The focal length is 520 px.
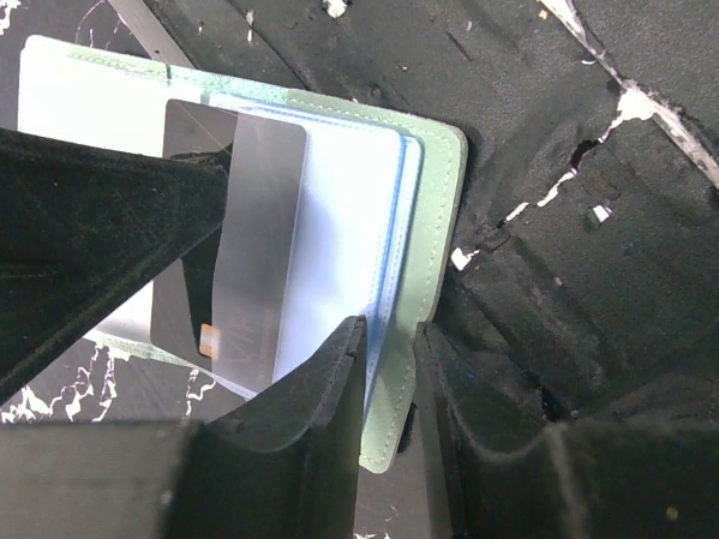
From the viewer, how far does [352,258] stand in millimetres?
147

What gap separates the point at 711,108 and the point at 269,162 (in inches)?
4.34

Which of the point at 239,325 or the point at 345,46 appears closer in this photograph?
the point at 345,46

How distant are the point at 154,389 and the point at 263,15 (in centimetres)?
15.0

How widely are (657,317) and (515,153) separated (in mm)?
51

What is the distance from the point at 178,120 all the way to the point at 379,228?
0.244ft

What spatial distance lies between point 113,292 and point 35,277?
1.4cm

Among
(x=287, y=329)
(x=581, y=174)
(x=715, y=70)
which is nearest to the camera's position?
(x=715, y=70)

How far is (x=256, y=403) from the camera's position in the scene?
0.287ft

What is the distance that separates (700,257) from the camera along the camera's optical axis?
10.8 centimetres

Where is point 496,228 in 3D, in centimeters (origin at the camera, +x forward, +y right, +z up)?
(13.2, 3.5, 1.0)

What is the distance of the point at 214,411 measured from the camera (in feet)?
0.662

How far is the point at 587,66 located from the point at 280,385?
0.094m

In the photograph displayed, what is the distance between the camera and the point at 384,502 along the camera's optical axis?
16.7 centimetres

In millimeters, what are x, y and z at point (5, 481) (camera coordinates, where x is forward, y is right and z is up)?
(33, -22, -13)

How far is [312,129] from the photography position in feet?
0.474

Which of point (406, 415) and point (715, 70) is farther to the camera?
point (406, 415)

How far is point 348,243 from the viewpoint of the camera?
147mm

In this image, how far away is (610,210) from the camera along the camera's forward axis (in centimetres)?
11.6

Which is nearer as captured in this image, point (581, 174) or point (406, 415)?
point (581, 174)

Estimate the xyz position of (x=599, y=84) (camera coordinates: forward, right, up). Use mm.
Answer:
(111, 53, 41)

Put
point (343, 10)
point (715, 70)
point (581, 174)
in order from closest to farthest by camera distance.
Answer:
point (715, 70)
point (581, 174)
point (343, 10)

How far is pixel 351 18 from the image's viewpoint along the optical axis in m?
0.142
